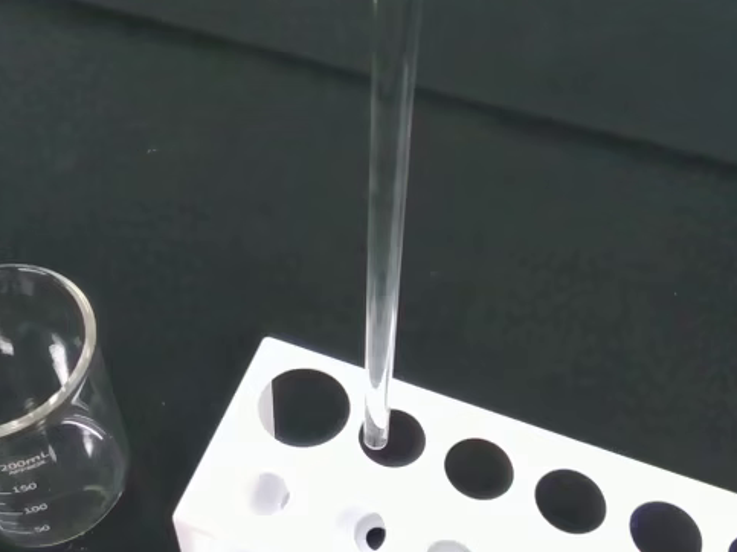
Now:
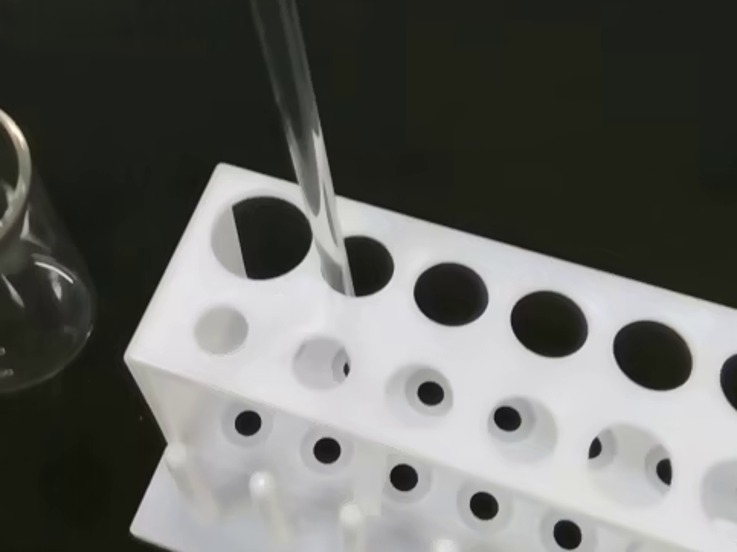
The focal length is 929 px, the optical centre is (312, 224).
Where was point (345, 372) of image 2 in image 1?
[376, 541]
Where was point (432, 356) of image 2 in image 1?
[459, 526]
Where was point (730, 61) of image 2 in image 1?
[724, 257]
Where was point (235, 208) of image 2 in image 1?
[277, 378]
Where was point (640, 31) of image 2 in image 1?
[640, 225]
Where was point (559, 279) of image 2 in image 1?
[581, 460]
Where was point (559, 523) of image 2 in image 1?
out of view
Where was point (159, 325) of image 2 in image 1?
[204, 486]
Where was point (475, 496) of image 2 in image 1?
out of view
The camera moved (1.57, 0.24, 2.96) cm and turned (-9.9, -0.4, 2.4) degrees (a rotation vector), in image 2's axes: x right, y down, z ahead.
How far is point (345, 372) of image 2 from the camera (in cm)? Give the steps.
In image 1: (376, 541)
Lens distortion: small
Without the rotation = (376, 541) rotated by (9.9, 0.4, -2.4) degrees = (389, 367)
Shift in x = 389 − 345 = 44 px
Pixels from centre = 389 − 312 = 77 px
Depth = (focal length × move right − pixels from centre × move ahead) / shift = (929 × 1.57 − 77 × 2.96) / 44 = (1458.53 − 227.92) / 44 = 1230.61 / 44 = 28.0 cm
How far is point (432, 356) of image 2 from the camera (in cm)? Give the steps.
In image 1: (459, 526)
Lens distortion: small
Without the rotation = (459, 526) rotated by (9.9, 0.4, -2.4) degrees = (469, 350)
Shift in x = 469 − 432 = 37 px
Pixels from centre = 469 − 312 = 157 px
Depth = (focal length × move right − pixels from centre × move ahead) / shift = (929 × 1.57 − 157 × 2.96) / 37 = (1458.53 − 464.72) / 37 = 993.81 / 37 = 26.9 cm
